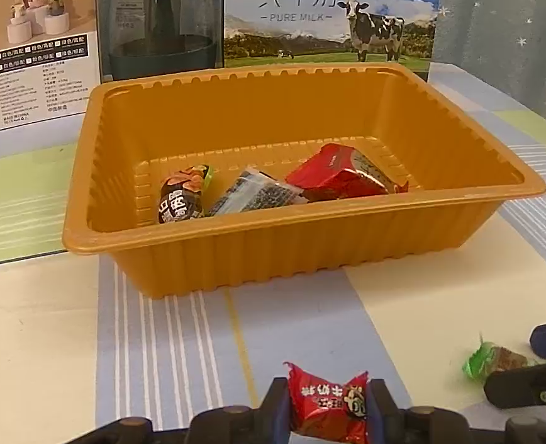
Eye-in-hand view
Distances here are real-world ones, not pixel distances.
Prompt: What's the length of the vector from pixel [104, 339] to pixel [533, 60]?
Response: Approx. 35.8 inches.

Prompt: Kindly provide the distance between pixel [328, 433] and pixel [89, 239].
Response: Approx. 5.1 inches.

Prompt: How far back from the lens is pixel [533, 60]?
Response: Approx. 31.2 inches.

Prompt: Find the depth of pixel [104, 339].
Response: Approx. 9.1 inches.

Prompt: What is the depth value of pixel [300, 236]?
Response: Approx. 9.4 inches.

